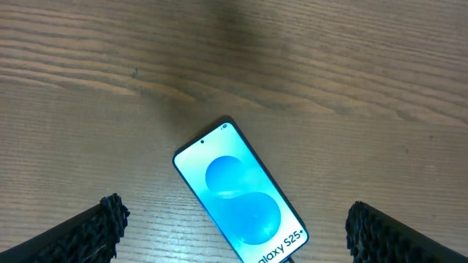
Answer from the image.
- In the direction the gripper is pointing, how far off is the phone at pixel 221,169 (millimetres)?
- 133 mm
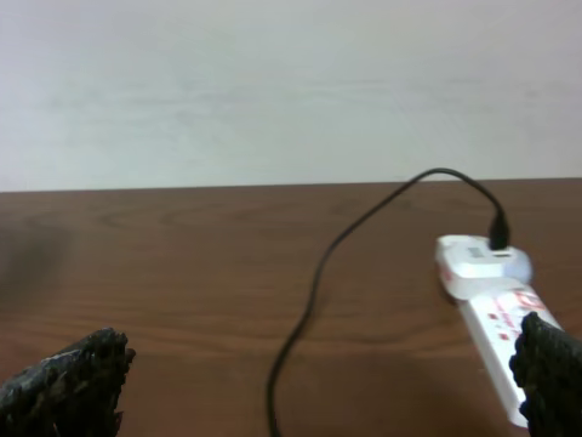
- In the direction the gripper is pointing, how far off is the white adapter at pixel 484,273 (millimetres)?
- 207 mm
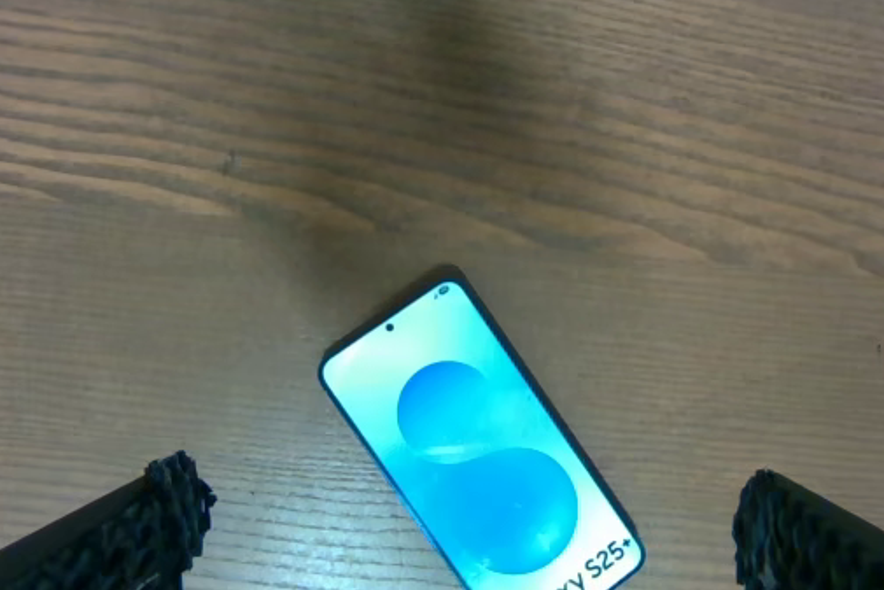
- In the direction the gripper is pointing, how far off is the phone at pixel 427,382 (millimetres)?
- 135 mm
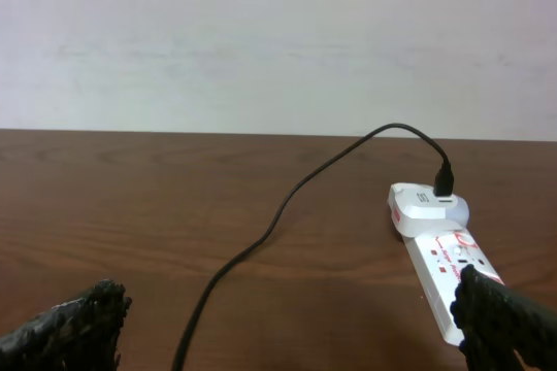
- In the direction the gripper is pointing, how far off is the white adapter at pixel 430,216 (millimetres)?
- 209 mm
